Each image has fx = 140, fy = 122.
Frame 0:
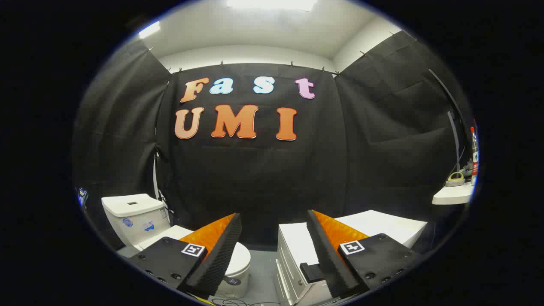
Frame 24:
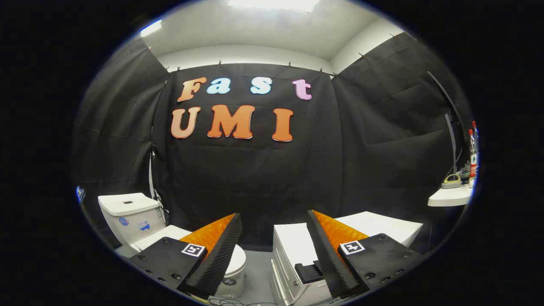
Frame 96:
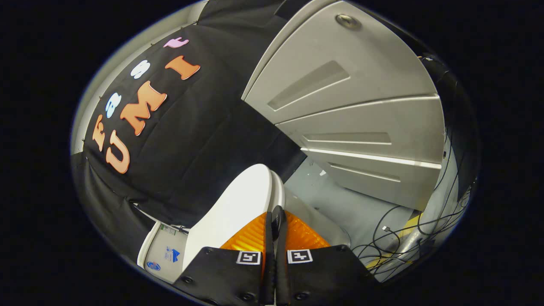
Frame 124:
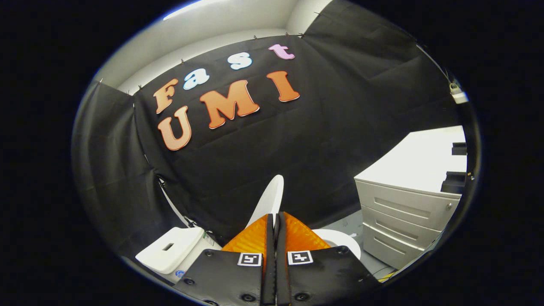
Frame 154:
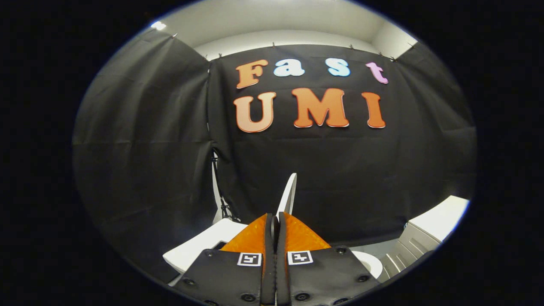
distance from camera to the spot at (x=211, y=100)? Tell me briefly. Approximately 1097mm.
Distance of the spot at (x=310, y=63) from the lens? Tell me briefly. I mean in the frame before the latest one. It's 984mm away.
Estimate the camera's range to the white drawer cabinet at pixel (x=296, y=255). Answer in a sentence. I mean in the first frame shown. The camera is 262mm from the white drawer cabinet at pixel (x=296, y=255).
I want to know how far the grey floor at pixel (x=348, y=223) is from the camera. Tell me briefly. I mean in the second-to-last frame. Estimated at 988mm.
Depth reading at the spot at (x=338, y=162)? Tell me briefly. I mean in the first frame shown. 1185mm or so.
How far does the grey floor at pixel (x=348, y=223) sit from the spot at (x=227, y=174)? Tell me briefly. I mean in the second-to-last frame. Roughly 1156mm.
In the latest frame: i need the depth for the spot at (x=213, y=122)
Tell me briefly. 1096mm from the camera.
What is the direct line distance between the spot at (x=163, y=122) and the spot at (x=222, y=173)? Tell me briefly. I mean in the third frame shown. Roughly 586mm in a straight line.
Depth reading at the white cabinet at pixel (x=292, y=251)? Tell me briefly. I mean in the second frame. About 288mm.
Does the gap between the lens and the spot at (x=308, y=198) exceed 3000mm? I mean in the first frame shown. no
